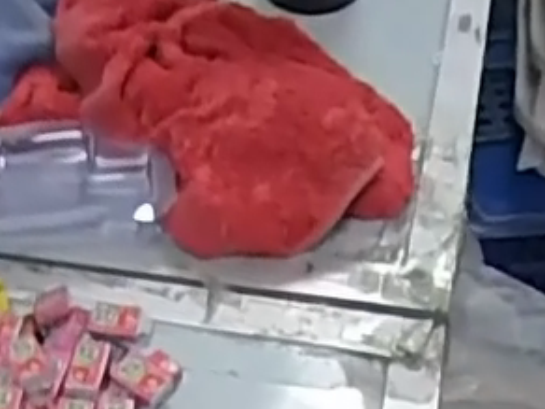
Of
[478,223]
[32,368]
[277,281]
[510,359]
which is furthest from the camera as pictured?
[478,223]

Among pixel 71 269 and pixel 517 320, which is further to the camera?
pixel 517 320

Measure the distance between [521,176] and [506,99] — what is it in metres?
0.102

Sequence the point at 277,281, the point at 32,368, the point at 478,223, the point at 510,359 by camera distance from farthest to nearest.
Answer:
the point at 478,223 → the point at 510,359 → the point at 277,281 → the point at 32,368

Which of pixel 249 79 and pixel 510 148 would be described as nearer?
pixel 249 79

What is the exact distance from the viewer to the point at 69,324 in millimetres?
503

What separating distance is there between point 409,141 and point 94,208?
6.72 inches

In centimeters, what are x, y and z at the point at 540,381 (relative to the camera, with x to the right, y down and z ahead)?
(14.8, 9.8, 60.0)

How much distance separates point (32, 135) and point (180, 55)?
0.308 ft

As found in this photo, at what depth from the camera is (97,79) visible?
1.925 feet

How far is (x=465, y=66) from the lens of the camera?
25.15 inches

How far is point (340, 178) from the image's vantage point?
1.744 ft

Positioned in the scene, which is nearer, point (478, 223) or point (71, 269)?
point (71, 269)

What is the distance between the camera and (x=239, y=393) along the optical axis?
0.496 m

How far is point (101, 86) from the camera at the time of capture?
578mm

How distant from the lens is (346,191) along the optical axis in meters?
0.531

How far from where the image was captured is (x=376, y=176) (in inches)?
21.27

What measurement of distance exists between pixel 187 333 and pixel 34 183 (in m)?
0.127

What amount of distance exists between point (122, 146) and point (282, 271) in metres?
0.112

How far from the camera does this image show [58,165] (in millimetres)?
576

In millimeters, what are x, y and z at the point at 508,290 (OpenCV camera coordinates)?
(134, 49, 622)

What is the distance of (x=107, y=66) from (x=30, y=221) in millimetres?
96

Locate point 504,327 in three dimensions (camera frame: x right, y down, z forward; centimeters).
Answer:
(13.2, 7.0, 61.7)
